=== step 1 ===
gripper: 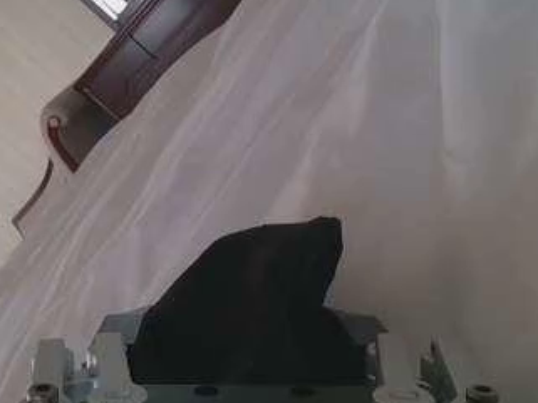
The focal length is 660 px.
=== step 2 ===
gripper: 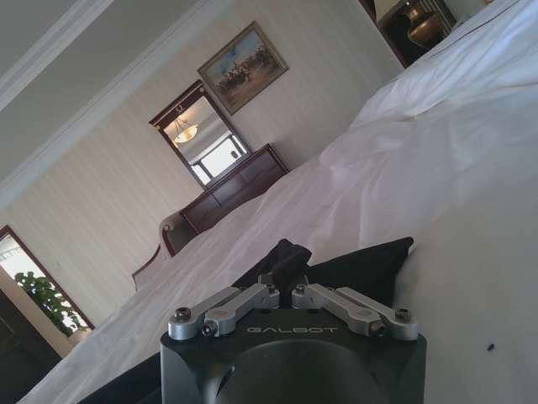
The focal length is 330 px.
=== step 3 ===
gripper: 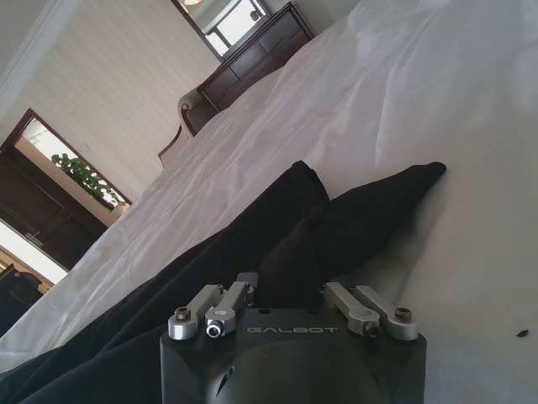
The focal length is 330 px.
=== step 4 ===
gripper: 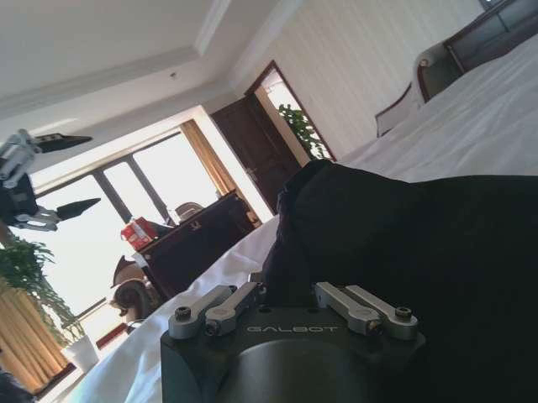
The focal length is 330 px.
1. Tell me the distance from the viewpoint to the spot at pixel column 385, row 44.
about 3.47 m
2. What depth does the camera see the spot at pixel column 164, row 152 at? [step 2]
about 3.75 m
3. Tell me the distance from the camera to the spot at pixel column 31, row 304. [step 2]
about 4.56 m
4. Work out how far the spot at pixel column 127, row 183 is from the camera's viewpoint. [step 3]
about 4.49 m
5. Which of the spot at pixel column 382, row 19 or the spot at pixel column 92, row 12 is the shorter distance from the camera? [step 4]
the spot at pixel column 92, row 12
